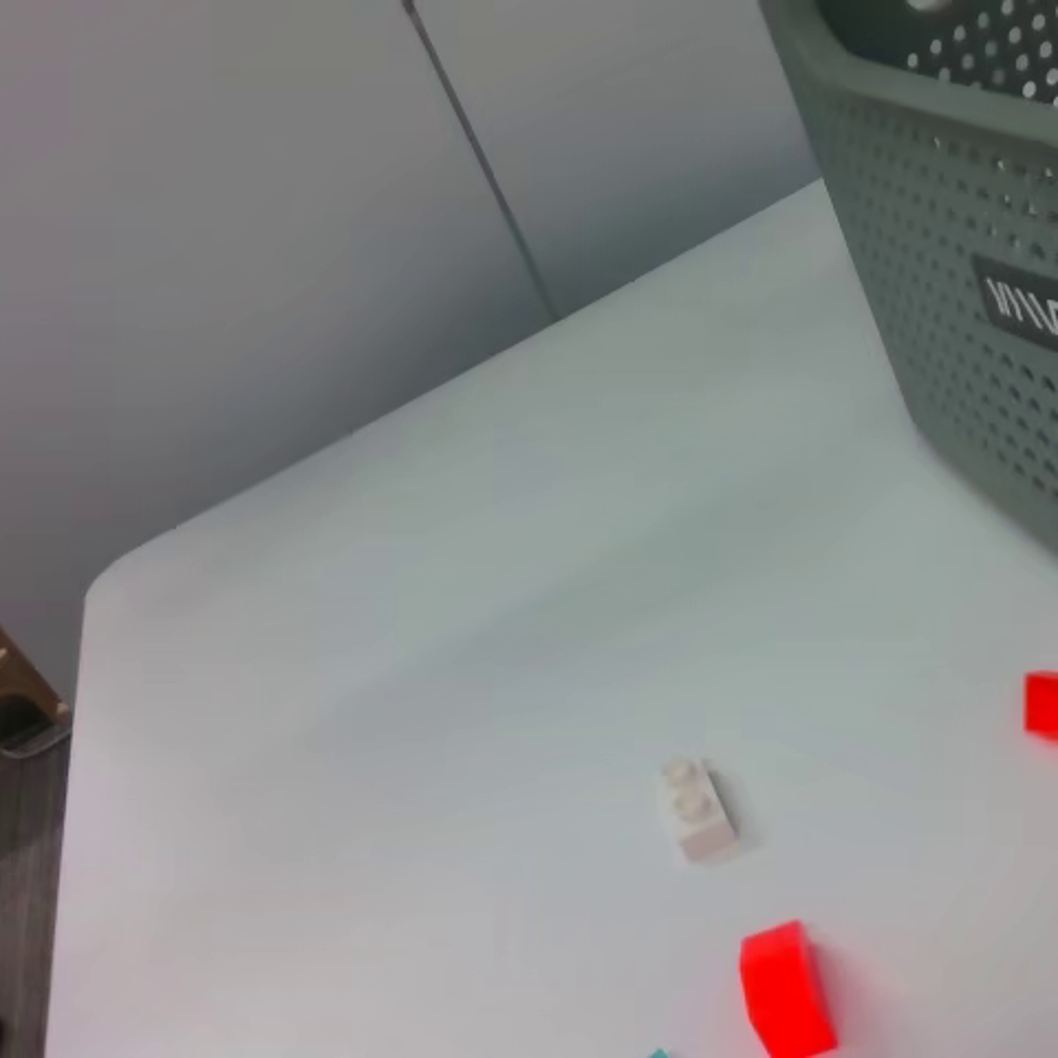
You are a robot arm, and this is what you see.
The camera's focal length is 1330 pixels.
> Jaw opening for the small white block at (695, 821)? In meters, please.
That'd be about 0.018 m.
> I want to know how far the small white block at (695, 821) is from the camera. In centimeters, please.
Depth: 38.4 cm.
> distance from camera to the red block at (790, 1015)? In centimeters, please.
Roughly 30.7 cm from the viewpoint.
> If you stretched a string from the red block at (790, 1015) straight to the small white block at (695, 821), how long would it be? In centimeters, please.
Straight line: 8.4 cm.
